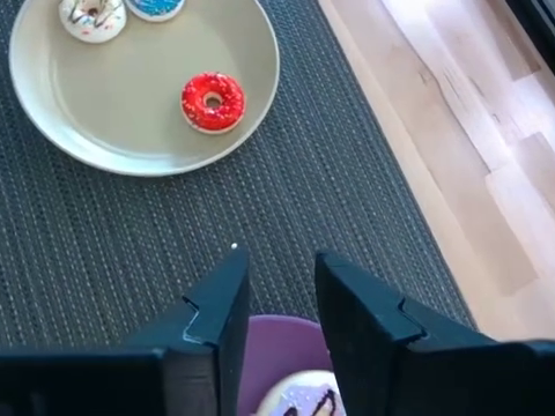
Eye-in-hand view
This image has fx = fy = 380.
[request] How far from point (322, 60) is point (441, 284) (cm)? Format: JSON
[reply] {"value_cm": 21.7}
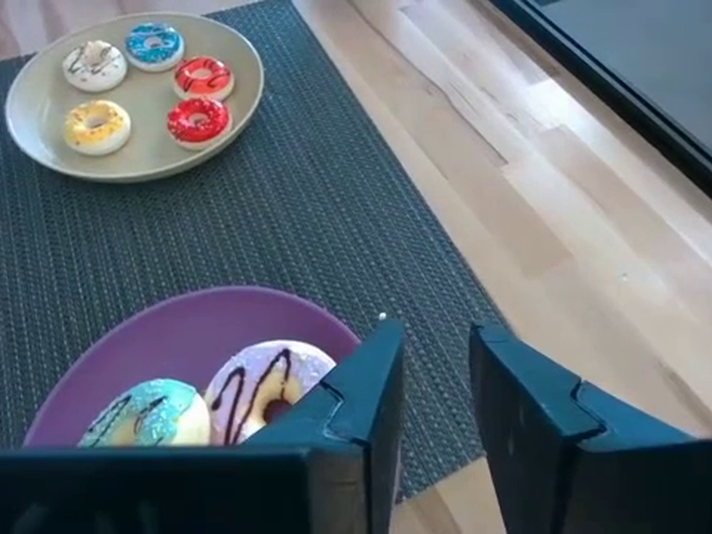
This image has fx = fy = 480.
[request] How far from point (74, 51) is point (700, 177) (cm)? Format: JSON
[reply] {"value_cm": 54.4}
